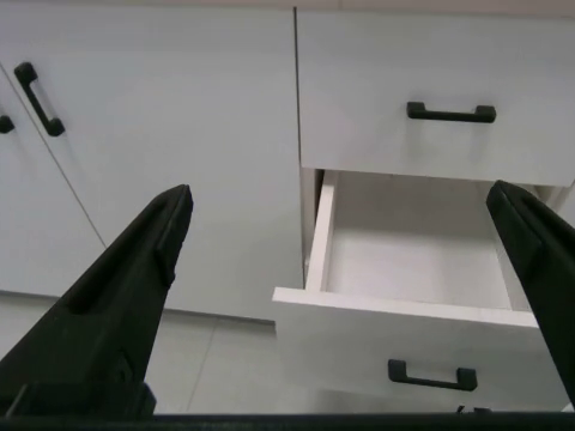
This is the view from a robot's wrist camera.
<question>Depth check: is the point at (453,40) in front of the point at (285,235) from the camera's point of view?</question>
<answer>Yep</answer>
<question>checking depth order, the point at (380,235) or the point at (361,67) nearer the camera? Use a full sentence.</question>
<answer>Comparing how far the point at (380,235) and the point at (361,67) are from the camera, the nearer is the point at (361,67).</answer>
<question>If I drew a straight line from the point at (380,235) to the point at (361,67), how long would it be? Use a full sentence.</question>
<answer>The distance from the point at (380,235) to the point at (361,67) is 32cm.</answer>
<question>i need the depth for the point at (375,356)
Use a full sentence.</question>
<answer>In this image, the depth of the point at (375,356) is roughly 45cm.</answer>
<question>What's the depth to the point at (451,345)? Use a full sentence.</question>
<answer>The distance from the camera to the point at (451,345) is 41cm.</answer>
